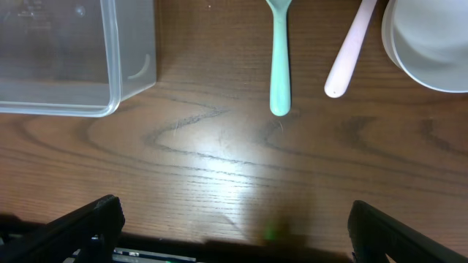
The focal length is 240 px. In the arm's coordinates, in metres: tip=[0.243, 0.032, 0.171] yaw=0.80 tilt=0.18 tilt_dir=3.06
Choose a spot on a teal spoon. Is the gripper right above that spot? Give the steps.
Teal spoon: pixel (280, 85)
Going straight down, the gripper lands at: (251, 115)
Error right in the picture ≈ 0.030 m
Error up in the picture ≈ 0.036 m
Picture right, in the arm's axes = (cos(yaw), sin(yaw)) = (cos(0.80), sin(0.80)) = (0.697, 0.717)
Picture up, in the arm's axes = (-sin(yaw), cos(yaw)) = (-0.717, 0.697)
Move = error right × picture right + error up × picture up = 0.030 × (0.697, 0.717) + 0.036 × (-0.717, 0.697) = (-0.005, 0.047) m
Target = tip + move = (0.243, 0.032) + (-0.005, 0.047) = (0.238, 0.079) m
Length of the move = √((-0.005)² + 0.047²) = 0.047 m
Lined up (within 0.02 m)? 0.047 ≥ 0.02, so no
